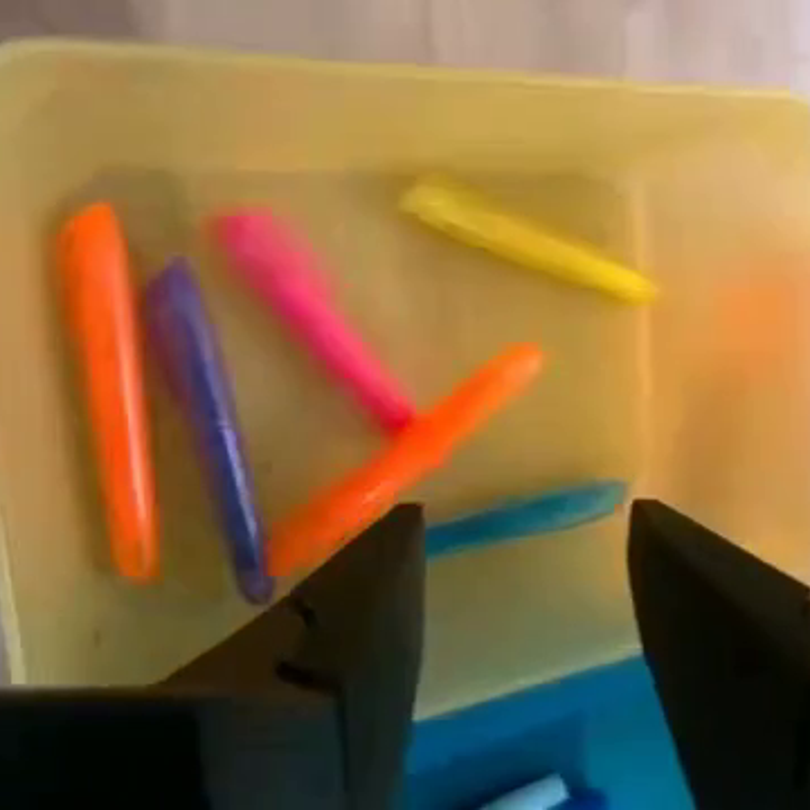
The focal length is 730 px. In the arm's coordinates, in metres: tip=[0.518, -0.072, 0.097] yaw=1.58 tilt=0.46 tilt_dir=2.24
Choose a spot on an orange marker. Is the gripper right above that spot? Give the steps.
Orange marker: at (354, 502)
Where the gripper would land: (361, 449)
Offset right in the picture ≈ -0.004 m
Offset up in the picture ≈ -0.013 m
Picture right, in the arm's axes = (cos(yaw), sin(yaw)) = (cos(1.58), sin(1.58)) = (-0.009, 1.000)
Picture up, in the arm's axes = (-sin(yaw), cos(yaw)) = (-1.000, -0.009)
Move = offset right * picture right + offset up * picture up = -0.004 * (-0.009, 1.000) + (-0.013) * (-1.000, -0.009) = (0.013, -0.004) m
Goal = tip + move = (0.518, -0.072) + (0.013, -0.004) = (0.531, -0.076) m
Distance to move = sqrt(0.013^2 + (-0.004)^2) = 0.014 m
Lined up (within 0.02 m)? 0.014 < 0.02, so yes
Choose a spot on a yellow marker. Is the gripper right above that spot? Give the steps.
Yellow marker: at (439, 203)
Where the gripper would land: (361, 449)
Offset right in the picture ≈ 0.020 m
Offset up in the picture ≈ 0.066 m
Picture right, in the arm's axes = (cos(yaw), sin(yaw)) = (cos(1.58), sin(1.58)) = (-0.009, 1.000)
Picture up, in the arm's axes = (-sin(yaw), cos(yaw)) = (-1.000, -0.009)
Move = offset right * picture right + offset up * picture up = 0.020 * (-0.009, 1.000) + 0.066 * (-1.000, -0.009) = (-0.066, 0.019) m
Goal = tip + move = (0.518, -0.072) + (-0.066, 0.019) = (0.452, -0.053) m
Distance to move = sqrt((-0.066)^2 + 0.019^2) = 0.069 m
Lined up (within 0.02 m)? 0.069 >= 0.02, so no
